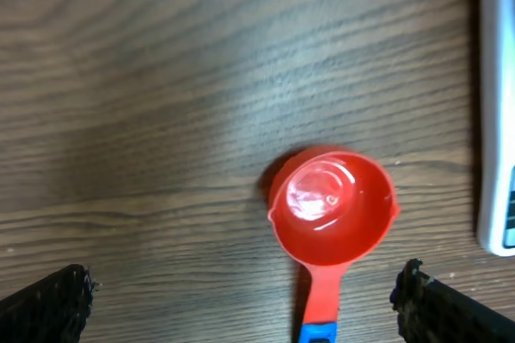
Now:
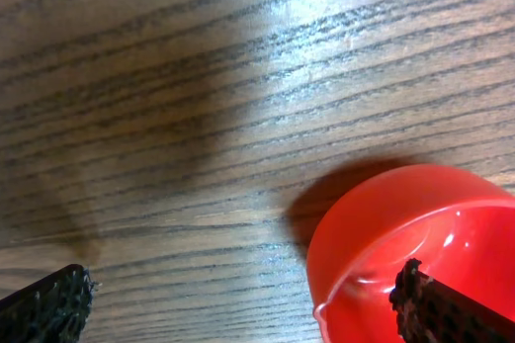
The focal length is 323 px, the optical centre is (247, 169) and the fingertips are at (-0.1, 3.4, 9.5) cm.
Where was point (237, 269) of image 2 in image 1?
[231, 215]
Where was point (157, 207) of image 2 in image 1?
[186, 175]
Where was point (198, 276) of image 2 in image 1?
[208, 219]
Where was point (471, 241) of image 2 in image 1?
[362, 189]
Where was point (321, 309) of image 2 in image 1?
[271, 213]
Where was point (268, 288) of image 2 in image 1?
[250, 230]
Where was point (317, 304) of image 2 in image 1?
[269, 210]
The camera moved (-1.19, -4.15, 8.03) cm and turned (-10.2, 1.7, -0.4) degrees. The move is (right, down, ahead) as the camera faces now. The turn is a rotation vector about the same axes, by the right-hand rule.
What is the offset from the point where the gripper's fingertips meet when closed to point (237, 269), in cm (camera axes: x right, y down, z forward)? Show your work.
Match in image 1: (231, 215)
Lens distortion: small
Corrected for the turn = (231, 215) rotated by (10.2, -1.7, 0.4) degrees = (221, 157)
Disparity in y = 157 - 269 = -112 px
Pixels from centre = 157 - 169 = -12 px
Depth = (focal length * move down - pixels from centre * move ahead) / disparity = (323 * (-4.15) - (-12) * 8.03) / (-112) = (-1340.45 - (-96.36)) / (-112) = -1244.09 / (-112) = 11.1 cm
Right of the camera = (x - centre x) * depth / focal length = (237 - 247) * 11.1 / 323 = -0.3 cm
Down from the camera = (y - centre y) * depth / focal length = (269 - 169) * 11.1 / 323 = 3.4 cm
Offset = (right, down, depth) - fingertips = (-0.3, 3.4, 11.1) - (-0.1, 3.4, 9.5) = (-0.2, 0.0, 1.6) cm
Between the fingers? maybe
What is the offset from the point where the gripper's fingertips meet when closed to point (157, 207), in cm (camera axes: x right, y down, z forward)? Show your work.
Match in image 1: (186, 175)
Lens distortion: small
Corrected for the turn = (186, 175) rotated by (10.2, -1.7, 0.4) degrees = (175, 116)
Disparity in y = 116 - 207 = -91 px
Pixels from centre = 116 - 169 = -53 px
Depth = (focal length * move down - pixels from centre * move ahead) / disparity = (323 * (-4.15) - (-53) * 8.03) / (-91) = (-1340.45 - (-425.59)) / (-91) = -914.86 / (-91) = 10.1 cm
Right of the camera = (x - centre x) * depth / focal length = (157 - 247) * 10.1 / 323 = -2.8 cm
Down from the camera = (y - centre y) * depth / focal length = (207 - 169) * 10.1 / 323 = 1.2 cm
Offset = (right, down, depth) - fingertips = (-2.8, 1.2, 10.1) - (-0.1, 3.4, 9.5) = (-2.7, -2.2, 0.6) cm
Between the fingers? maybe
